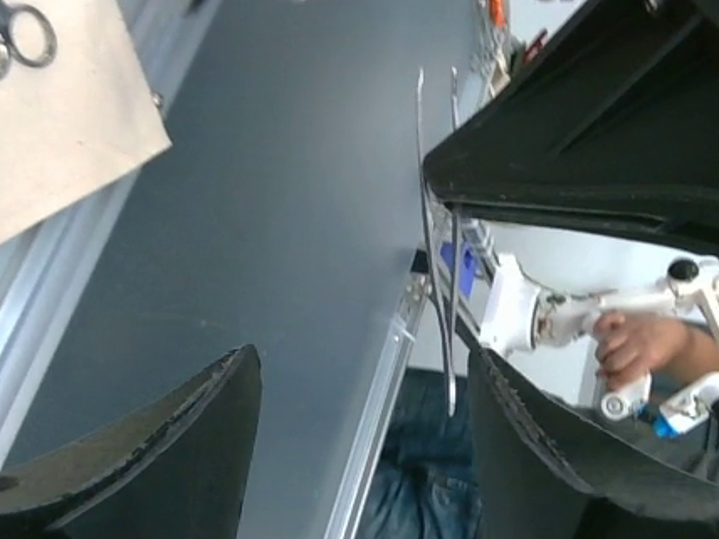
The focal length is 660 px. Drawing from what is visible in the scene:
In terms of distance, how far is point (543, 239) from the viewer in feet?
7.43

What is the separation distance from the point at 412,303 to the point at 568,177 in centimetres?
64.9

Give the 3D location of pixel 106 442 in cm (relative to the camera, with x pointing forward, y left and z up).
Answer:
(9.0, 3.4, -2.4)

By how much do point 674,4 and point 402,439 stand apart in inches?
36.39

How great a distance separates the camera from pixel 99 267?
0.39 meters

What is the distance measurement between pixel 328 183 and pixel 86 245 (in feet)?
0.86

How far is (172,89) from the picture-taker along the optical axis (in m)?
0.42

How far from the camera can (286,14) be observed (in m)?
0.50

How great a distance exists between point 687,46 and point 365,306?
55.7 cm

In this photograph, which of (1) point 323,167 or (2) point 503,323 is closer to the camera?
(1) point 323,167

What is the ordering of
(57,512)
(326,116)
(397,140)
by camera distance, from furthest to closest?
1. (397,140)
2. (326,116)
3. (57,512)

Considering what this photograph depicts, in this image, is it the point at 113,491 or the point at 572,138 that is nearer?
the point at 113,491

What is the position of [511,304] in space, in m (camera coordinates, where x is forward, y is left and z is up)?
(1.011, -0.235, -0.055)

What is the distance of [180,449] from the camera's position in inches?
3.60

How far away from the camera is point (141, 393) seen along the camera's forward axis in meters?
0.43

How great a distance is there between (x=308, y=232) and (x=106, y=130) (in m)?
0.24

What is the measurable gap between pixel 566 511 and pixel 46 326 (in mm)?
350

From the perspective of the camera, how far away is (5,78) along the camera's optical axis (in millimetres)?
316

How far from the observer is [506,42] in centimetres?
98.5

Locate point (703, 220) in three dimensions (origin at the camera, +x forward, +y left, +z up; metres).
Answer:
(0.150, -0.080, 0.011)

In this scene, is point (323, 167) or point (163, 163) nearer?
point (163, 163)

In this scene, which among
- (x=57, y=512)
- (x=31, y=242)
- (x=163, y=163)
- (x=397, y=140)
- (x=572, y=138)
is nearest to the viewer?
(x=57, y=512)

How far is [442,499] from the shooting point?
3.185 feet
